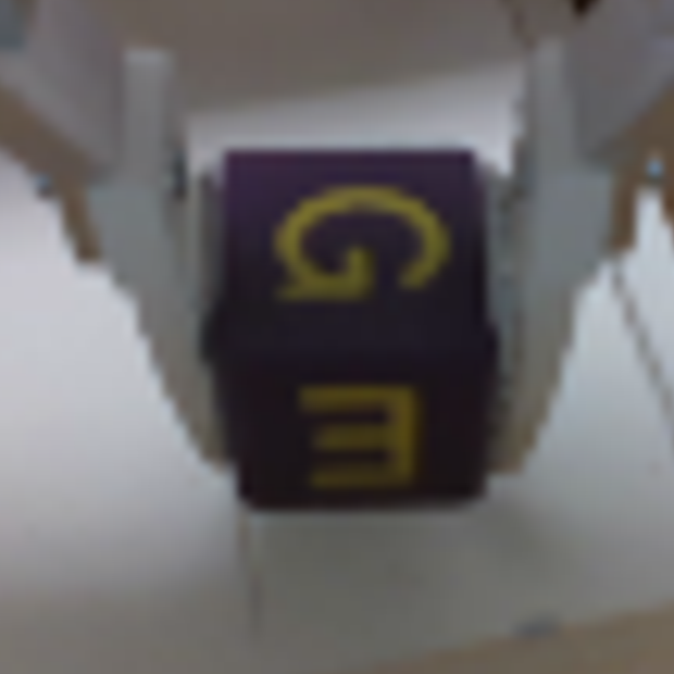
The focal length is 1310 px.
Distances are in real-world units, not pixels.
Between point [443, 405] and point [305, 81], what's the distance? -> ~9.7 cm
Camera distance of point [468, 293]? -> ~17.7 cm
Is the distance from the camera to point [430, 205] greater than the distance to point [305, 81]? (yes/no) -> no
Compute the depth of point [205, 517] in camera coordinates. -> ~20.4 cm
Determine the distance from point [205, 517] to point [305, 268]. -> ~4.7 cm
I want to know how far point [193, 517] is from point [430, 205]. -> ~6.2 cm
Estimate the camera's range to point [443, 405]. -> ~18.5 cm
